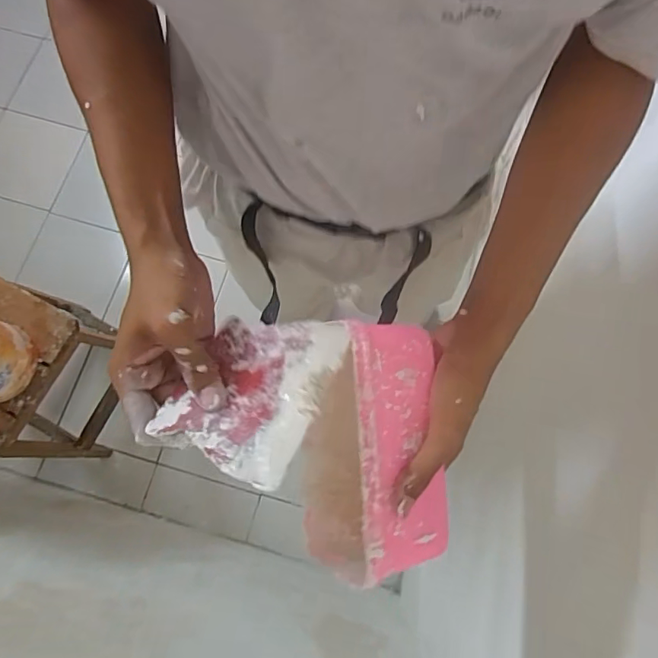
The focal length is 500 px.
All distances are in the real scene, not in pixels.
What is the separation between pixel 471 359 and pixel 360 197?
6.08 inches

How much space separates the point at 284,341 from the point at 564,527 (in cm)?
41.0

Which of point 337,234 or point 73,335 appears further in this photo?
point 73,335

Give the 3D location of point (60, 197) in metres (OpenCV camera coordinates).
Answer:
(-0.849, -0.425, 1.573)

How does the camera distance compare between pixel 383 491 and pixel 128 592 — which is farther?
pixel 128 592

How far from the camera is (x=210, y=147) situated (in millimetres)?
442

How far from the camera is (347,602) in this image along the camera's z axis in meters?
0.970

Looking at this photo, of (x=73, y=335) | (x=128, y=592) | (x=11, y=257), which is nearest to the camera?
(x=128, y=592)

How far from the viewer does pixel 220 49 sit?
1.048 feet

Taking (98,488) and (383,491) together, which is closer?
(383,491)

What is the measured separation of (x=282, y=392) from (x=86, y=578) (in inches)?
29.12

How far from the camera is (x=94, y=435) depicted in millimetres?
1285

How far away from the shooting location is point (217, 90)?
370 mm

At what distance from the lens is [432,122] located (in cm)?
35.2

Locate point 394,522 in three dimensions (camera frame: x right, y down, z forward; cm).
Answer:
(4.6, 13.1, 35.8)

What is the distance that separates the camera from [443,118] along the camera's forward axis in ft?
1.151

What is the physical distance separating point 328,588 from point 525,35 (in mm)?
938

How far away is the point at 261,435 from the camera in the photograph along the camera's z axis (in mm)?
316

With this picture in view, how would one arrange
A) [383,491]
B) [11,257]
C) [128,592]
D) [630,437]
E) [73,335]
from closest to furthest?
1. [383,491]
2. [630,437]
3. [128,592]
4. [73,335]
5. [11,257]

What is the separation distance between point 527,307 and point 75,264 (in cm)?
157.1

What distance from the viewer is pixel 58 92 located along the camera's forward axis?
175.2cm

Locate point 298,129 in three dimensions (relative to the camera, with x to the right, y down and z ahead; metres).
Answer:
(-0.021, -0.143, 0.342)

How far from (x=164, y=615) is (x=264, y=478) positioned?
2.203 feet
